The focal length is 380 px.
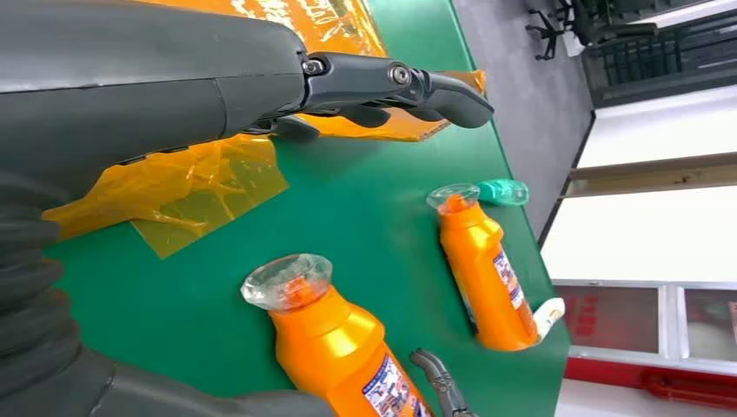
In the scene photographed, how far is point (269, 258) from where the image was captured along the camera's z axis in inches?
11.81

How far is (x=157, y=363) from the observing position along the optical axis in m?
0.232

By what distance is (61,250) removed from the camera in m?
0.200

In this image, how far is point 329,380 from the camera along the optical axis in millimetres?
261
